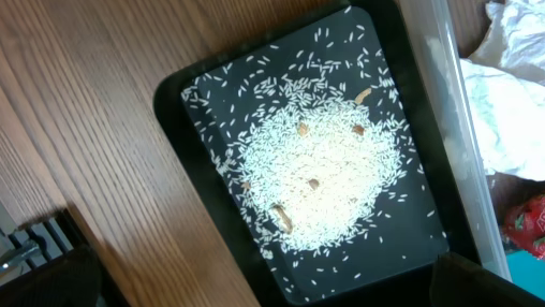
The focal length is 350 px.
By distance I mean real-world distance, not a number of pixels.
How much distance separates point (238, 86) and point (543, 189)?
27.3cm

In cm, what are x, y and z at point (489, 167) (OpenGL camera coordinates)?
(16.8, -1.1, -27.1)

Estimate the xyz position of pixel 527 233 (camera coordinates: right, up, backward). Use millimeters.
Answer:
(202, -63, -278)

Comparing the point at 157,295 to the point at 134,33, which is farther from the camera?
the point at 157,295

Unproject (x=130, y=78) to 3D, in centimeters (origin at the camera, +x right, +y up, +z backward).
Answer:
(-12.1, 6.3, -29.2)

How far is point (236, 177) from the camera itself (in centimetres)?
31.5

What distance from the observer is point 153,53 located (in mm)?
284

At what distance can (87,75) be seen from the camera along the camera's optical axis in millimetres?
292

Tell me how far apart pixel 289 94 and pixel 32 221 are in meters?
0.283

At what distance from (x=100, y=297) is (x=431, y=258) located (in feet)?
1.050

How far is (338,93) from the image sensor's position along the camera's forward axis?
0.936ft

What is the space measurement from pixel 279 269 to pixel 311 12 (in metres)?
0.240

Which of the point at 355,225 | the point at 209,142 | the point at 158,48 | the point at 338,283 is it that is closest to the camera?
the point at 158,48

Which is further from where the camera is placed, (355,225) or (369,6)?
(355,225)

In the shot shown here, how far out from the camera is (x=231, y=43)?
27.9 cm

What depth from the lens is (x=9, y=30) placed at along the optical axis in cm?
28.2

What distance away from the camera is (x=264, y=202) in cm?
32.2

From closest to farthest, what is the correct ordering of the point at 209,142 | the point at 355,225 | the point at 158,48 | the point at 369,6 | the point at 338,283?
the point at 369,6 < the point at 158,48 < the point at 209,142 < the point at 355,225 < the point at 338,283

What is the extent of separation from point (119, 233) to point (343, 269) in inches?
8.82

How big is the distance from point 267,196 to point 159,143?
0.109 m

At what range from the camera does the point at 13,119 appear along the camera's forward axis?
12.12 inches

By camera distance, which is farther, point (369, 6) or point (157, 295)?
point (157, 295)

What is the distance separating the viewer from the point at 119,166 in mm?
320
